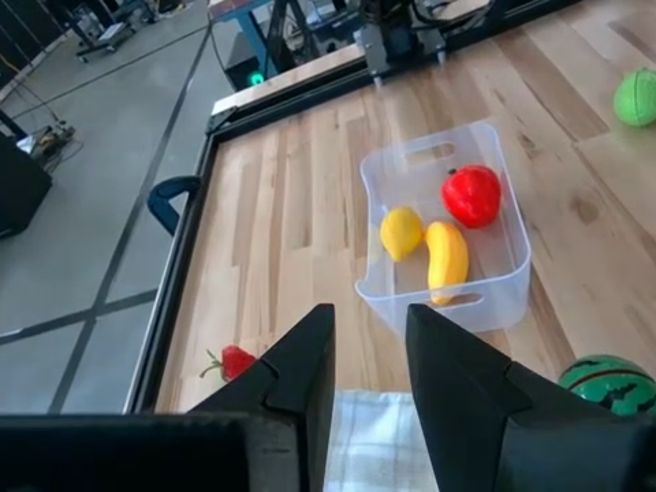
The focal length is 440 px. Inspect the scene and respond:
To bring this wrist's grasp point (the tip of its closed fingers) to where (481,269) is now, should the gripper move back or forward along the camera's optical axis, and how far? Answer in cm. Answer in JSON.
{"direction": "forward", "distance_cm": 32.1}

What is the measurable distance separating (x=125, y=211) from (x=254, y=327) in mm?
2759

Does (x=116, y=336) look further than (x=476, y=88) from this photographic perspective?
Yes

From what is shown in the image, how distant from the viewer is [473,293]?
341 mm

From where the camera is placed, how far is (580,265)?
1.278 feet

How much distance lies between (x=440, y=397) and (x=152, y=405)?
481mm

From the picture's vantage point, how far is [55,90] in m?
5.52

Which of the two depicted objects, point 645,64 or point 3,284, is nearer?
point 645,64

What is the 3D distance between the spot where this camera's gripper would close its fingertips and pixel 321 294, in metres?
0.39

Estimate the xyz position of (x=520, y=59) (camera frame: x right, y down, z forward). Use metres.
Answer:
(0.279, -0.271, 0.636)

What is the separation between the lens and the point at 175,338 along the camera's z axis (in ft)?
1.79

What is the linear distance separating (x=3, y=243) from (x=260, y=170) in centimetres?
359.9

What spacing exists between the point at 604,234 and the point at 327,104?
516 millimetres

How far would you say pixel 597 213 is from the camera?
416 mm

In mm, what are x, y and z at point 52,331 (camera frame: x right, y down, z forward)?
(-1466, 456, 2366)

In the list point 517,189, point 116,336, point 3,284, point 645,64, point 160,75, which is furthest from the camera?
point 160,75

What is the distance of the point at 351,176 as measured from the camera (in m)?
0.62

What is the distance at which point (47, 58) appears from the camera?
224.26 inches

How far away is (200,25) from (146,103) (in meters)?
1.65

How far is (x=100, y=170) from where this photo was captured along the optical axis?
3585mm

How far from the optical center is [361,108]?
0.73 m

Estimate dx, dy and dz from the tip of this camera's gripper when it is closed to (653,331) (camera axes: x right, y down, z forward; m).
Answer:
(0.238, 0.045, 0.221)

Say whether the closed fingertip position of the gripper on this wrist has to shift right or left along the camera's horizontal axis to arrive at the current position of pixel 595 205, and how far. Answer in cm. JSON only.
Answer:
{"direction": "right", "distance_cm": 24.8}

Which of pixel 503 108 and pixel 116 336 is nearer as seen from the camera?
pixel 503 108

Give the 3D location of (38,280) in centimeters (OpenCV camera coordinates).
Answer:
(-181.9, 22.0, 280.2)

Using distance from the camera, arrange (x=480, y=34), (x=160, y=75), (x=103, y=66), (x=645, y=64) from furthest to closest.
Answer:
(x=103, y=66)
(x=160, y=75)
(x=480, y=34)
(x=645, y=64)

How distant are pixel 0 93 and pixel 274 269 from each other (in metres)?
5.83
